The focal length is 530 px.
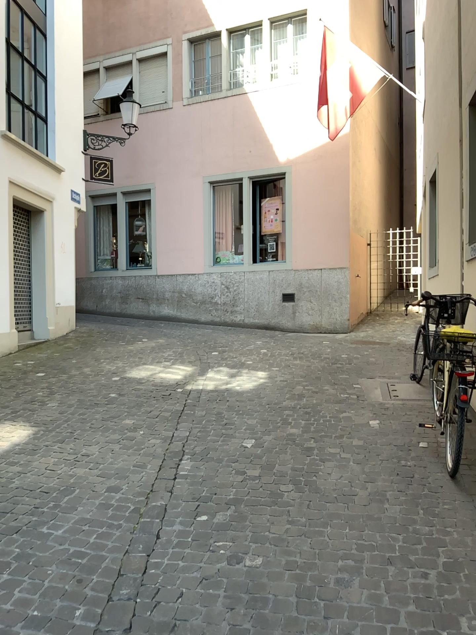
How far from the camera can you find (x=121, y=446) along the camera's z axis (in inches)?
160

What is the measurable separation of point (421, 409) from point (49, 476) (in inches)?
124

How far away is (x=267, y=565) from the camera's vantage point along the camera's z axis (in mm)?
2449

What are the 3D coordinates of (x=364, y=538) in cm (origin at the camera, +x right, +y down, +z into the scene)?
(63, 111, 265)

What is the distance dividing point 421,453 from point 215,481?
148 centimetres

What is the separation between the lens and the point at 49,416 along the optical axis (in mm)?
4715

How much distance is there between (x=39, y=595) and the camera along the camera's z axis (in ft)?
7.50

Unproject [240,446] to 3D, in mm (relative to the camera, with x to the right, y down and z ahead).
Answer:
(11, 996, 4047)

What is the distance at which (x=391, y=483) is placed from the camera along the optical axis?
3277 mm

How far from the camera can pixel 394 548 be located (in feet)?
8.36

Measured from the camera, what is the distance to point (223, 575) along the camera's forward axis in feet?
7.85

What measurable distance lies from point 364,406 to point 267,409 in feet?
2.92

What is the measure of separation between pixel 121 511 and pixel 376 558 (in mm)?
1431

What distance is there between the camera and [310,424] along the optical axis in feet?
14.7

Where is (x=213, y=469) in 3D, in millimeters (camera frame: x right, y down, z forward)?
(-177, 1049, 3641)

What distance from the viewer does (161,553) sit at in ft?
8.53
